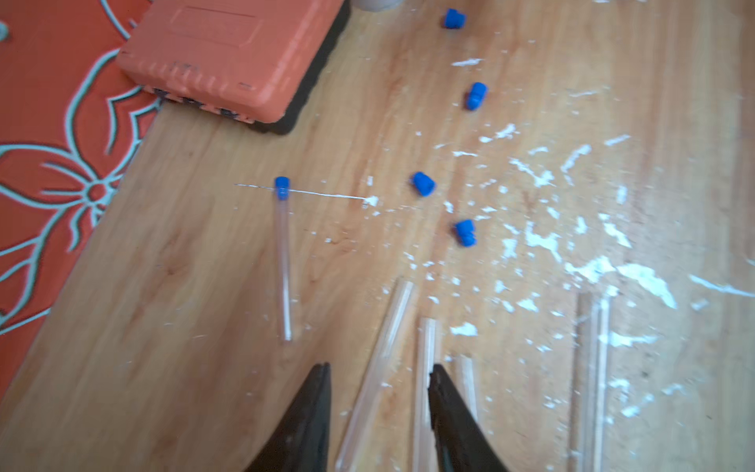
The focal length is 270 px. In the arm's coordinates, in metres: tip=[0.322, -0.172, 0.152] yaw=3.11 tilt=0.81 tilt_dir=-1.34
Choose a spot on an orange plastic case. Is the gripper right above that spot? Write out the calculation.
Orange plastic case: pixel (228, 53)
Where the gripper would land: (424, 344)
Offset right in the picture: about -0.196 m
Offset up in the picture: about 0.282 m
Picture right, in the arm's axes = (cos(yaw), sin(yaw)) = (cos(3.11), sin(3.11)) = (-1.000, 0.032)
Picture up, in the arm's axes = (-sin(yaw), cos(yaw)) = (-0.032, -1.000)
Move = offset right * picture right + offset up * picture up = -0.196 * (-1.000, 0.032) + 0.282 * (-0.032, -1.000) = (0.187, -0.288) m
Goal = tip + move = (0.322, -0.172) + (0.187, -0.288) = (0.509, -0.460) m
Length of the move = sqrt(0.187^2 + (-0.288)^2) = 0.343 m
Lined up (within 0.02 m)? 0.343 >= 0.02, so no
